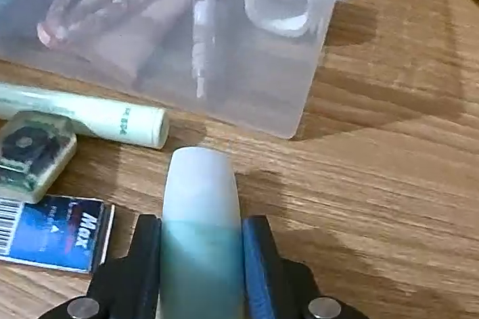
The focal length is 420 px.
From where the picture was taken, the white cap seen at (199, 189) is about 12.2 cm away.
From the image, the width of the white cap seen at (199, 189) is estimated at 2.1 cm.
